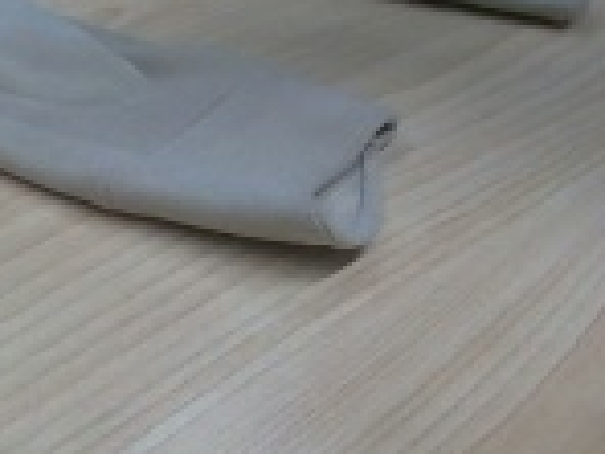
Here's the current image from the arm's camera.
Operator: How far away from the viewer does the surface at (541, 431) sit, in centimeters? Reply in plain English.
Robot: Its depth is about 18.1cm.
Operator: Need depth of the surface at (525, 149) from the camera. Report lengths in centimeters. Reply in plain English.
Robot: Roughly 27.8cm from the viewpoint.
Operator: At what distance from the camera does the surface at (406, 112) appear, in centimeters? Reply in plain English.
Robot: Roughly 29.1cm.
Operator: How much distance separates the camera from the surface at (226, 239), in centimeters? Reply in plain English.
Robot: Around 22.4cm.
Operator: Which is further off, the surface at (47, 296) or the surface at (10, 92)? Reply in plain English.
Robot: Looks like the surface at (10, 92).
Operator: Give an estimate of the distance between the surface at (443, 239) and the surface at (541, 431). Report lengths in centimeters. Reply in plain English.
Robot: My estimate is 6.5cm.
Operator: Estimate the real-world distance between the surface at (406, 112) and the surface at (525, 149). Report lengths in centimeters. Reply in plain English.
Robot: roughly 3.9cm
